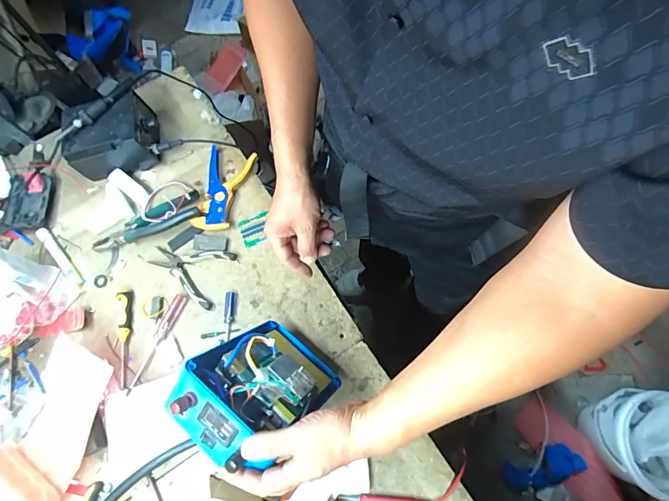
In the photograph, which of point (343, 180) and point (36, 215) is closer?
point (343, 180)

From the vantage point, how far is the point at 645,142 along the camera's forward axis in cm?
18.6

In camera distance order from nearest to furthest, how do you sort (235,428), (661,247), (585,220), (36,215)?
(661,247), (585,220), (235,428), (36,215)

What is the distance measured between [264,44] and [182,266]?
0.396 metres

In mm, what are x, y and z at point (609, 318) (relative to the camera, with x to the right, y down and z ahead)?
(180, 45, 251)

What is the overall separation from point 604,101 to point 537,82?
39 mm

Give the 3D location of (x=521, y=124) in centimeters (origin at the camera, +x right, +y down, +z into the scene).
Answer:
(11.8, -7.9, 24.4)

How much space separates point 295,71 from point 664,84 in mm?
369

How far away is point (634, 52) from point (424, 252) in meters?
0.450

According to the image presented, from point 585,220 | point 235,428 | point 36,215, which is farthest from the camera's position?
point 36,215

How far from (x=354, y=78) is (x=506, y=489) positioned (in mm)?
1289

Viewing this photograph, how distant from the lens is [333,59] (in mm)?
318

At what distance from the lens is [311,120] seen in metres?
0.502

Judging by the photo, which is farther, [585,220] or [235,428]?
[235,428]

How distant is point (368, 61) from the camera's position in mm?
304

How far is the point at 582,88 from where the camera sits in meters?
0.209

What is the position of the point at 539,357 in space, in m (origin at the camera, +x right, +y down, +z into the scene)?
(0.147, 0.077, 0.275)

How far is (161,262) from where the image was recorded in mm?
702

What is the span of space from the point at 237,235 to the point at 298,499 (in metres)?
0.424

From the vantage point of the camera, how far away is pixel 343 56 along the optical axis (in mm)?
309

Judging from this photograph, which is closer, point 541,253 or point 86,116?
point 541,253

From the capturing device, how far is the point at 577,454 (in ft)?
3.588

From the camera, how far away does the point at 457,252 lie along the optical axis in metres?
0.581
